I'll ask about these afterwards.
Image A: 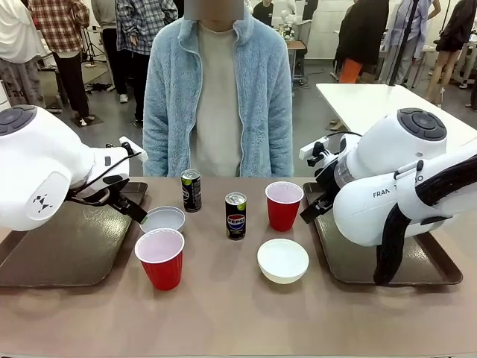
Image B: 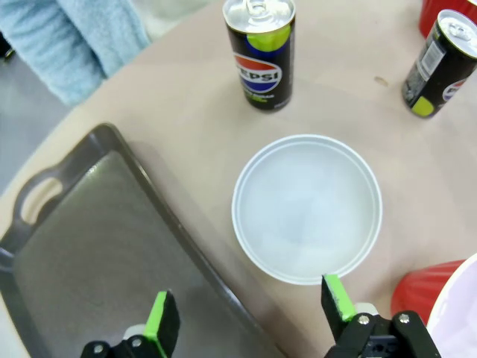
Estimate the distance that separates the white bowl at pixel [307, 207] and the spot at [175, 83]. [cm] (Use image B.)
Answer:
19.7 centimeters
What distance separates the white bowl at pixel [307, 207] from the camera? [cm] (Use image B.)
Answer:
23.8 centimeters
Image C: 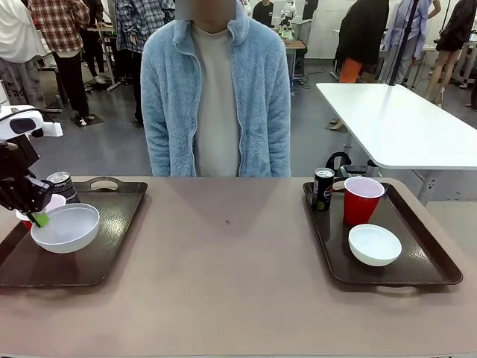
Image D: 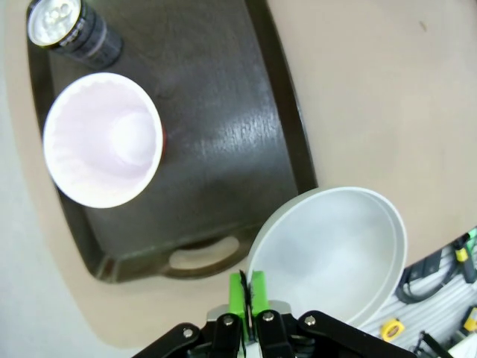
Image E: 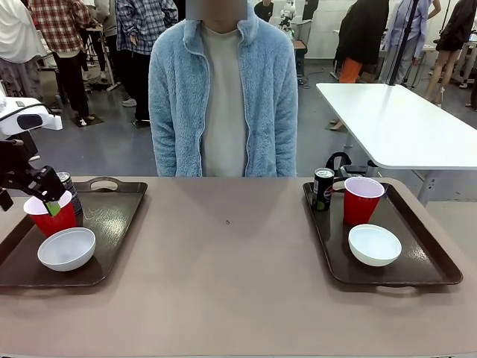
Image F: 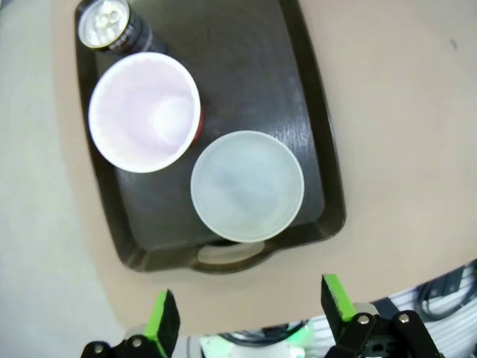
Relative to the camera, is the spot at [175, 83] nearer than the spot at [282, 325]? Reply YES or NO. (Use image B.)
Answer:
NO
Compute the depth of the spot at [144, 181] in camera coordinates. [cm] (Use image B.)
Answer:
24.8 centimeters
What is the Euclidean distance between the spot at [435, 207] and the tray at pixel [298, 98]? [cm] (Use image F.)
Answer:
27.0 centimeters
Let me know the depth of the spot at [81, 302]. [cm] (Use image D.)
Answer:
30.9 centimeters
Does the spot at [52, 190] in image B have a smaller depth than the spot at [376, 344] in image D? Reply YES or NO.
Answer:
NO
